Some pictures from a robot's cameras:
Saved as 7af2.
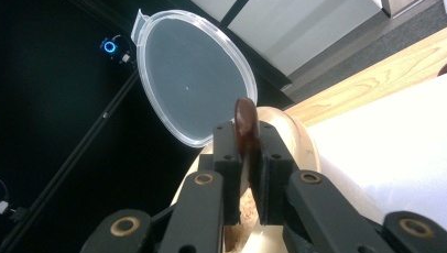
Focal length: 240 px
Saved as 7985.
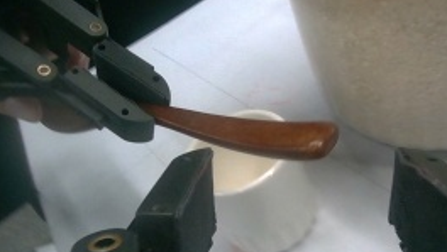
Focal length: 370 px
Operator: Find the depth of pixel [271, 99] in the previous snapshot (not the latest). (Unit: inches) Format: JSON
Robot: {"result_in": 67.4}
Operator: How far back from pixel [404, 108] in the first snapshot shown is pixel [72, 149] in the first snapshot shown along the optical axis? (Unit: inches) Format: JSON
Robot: {"result_in": 31.2}
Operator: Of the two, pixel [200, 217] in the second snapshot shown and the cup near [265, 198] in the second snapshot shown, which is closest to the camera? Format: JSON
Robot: {"result": "pixel [200, 217] in the second snapshot shown"}
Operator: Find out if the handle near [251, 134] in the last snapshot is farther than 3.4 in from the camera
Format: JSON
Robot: {"result": true}
